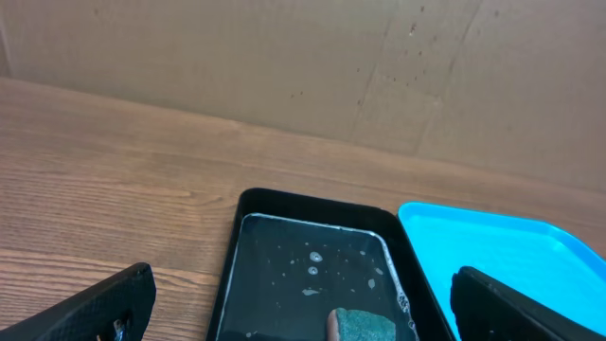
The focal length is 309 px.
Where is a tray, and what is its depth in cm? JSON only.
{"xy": [313, 274], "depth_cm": 30.3}
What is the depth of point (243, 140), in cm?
53.1
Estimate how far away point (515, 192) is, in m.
0.61
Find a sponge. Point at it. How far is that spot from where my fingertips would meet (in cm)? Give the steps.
Where the fingertips would meet: at (300, 279), depth ~ 9.5 cm
Sponge: at (365, 325), depth ~ 24.3 cm
Forward = object depth - fingertip depth = 24.3 - 9.5 = 14.8 cm
Right of the fingertips ~ 4.9 cm
Down from the fingertips ~ 8.8 cm
Distance = sqrt(forward**2 + right**2 + down**2) = sqrt(14.8**2 + 4.9**2 + 8.8**2) = 17.9 cm
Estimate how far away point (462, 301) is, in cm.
9.0
